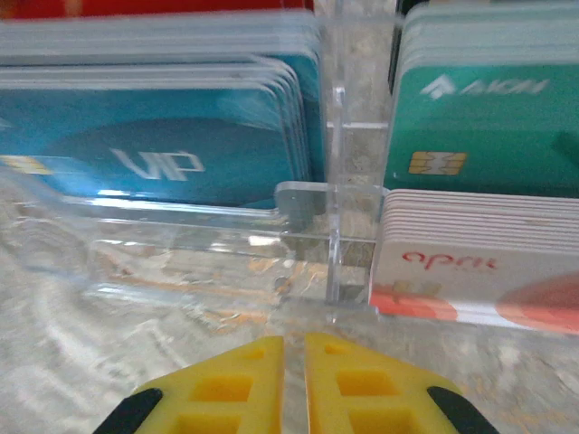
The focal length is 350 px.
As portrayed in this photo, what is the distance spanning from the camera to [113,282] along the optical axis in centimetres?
13.9

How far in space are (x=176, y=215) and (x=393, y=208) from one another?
0.064 meters

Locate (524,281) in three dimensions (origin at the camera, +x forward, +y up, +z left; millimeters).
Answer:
(79, -15, -53)

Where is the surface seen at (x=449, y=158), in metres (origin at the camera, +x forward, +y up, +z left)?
(0.075, 0.013, -0.034)

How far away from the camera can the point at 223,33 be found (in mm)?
64

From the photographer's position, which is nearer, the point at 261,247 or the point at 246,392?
the point at 246,392

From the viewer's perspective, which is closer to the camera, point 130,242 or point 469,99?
point 469,99

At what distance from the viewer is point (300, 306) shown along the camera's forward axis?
0.409ft

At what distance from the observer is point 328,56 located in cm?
15.0

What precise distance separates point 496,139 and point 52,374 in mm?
164

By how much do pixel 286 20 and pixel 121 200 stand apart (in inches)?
2.86

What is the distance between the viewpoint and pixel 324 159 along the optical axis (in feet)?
0.280

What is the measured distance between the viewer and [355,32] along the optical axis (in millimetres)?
151

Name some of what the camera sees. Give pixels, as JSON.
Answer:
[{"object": "clear tray", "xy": [335, 181]}]

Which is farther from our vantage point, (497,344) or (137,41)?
(497,344)

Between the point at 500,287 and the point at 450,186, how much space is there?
0.089 ft

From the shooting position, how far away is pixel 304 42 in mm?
62

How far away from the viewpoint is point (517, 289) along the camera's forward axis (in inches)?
3.29
